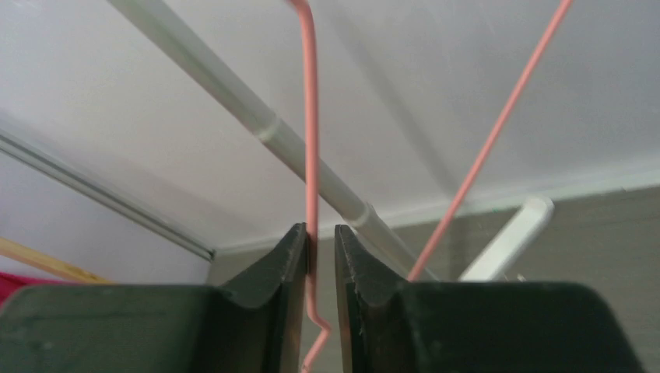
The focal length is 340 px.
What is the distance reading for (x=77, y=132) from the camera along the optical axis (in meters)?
0.591

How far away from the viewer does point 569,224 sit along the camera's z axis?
0.423 m

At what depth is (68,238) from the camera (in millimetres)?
687

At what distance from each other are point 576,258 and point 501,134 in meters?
0.173

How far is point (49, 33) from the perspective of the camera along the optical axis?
42.7 cm

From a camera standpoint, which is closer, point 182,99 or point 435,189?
point 182,99

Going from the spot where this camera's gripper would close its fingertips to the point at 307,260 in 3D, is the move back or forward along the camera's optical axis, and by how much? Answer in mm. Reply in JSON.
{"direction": "back", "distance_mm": 20}

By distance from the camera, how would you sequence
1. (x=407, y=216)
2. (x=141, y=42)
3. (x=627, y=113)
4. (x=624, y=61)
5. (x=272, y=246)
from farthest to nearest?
(x=272, y=246) > (x=407, y=216) > (x=141, y=42) > (x=627, y=113) > (x=624, y=61)

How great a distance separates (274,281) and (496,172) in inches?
18.24

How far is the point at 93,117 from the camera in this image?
0.547 m

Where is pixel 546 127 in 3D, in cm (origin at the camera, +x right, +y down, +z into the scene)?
(25.9, -7.5, 39.1)

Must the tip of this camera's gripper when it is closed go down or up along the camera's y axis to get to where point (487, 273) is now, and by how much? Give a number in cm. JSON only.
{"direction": "down", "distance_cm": 8.9}

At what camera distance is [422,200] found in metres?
0.556

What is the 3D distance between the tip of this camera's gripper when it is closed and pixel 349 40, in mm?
273

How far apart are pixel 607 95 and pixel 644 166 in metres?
0.128

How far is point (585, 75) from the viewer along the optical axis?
333 millimetres

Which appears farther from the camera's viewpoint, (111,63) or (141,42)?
(111,63)

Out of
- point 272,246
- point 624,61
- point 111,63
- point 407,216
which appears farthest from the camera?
point 272,246

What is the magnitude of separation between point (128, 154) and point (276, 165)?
11.35 inches

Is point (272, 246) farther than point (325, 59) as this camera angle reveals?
Yes

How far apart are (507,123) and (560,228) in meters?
0.155

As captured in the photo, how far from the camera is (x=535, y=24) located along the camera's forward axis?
1.002 feet

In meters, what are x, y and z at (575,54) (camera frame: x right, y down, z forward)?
(0.239, -0.131, 0.319)

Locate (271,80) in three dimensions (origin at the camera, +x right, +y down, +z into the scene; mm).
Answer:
(-68, -138, 420)

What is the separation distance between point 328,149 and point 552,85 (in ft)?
0.927

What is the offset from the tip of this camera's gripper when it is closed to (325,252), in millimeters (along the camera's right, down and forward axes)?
(3, 103, 503)

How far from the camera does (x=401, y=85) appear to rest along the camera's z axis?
38.6 centimetres
